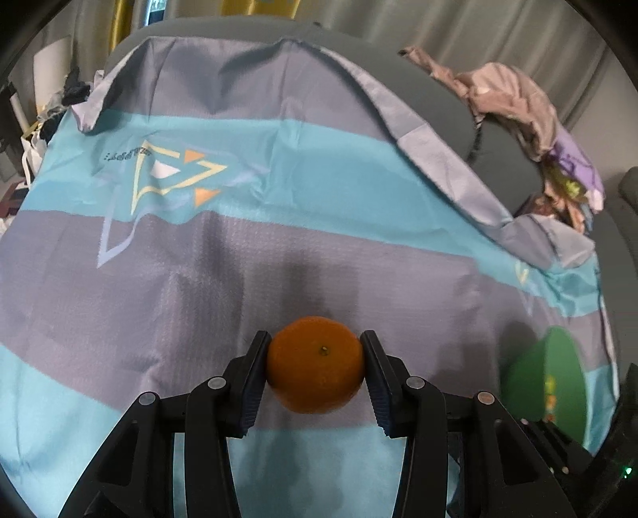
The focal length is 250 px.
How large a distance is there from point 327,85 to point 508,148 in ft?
1.357

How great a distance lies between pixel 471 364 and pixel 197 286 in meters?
0.247

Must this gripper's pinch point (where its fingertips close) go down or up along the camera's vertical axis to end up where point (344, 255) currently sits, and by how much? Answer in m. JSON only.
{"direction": "up", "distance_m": 0.050}

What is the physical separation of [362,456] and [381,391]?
118 mm

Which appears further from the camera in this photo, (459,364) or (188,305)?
(459,364)

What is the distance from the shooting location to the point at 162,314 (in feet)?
0.445

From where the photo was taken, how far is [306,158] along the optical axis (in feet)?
1.026

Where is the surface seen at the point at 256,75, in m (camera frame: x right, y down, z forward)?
(-0.091, -0.297, 0.271)

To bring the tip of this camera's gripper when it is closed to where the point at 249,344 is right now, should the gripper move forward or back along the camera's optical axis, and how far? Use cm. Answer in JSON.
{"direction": "forward", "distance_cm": 3.9}

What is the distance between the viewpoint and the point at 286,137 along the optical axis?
1.065 ft

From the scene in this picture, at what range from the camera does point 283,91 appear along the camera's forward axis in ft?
0.979

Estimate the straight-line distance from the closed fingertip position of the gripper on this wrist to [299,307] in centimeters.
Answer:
6.6

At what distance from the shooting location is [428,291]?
0.228 m

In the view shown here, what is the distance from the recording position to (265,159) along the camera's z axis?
288 millimetres

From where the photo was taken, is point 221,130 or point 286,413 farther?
point 221,130

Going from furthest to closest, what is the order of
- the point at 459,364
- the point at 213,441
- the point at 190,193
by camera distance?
the point at 190,193 → the point at 459,364 → the point at 213,441

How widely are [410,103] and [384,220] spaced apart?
0.239 m

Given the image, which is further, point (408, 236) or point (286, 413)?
point (408, 236)

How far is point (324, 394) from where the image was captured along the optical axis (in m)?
0.087

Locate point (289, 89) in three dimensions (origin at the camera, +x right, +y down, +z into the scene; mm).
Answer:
(-44, -281, 297)

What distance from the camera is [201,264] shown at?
0.535 feet

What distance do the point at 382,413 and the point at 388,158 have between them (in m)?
0.380

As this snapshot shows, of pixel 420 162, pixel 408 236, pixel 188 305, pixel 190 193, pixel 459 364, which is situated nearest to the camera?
pixel 188 305

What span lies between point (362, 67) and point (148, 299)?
0.413 m

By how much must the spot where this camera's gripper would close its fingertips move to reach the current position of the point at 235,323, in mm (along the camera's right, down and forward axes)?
(-60, 2, 41)

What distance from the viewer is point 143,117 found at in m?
0.274

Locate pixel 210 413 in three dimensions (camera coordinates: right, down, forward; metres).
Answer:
(-0.032, 0.042, 0.060)
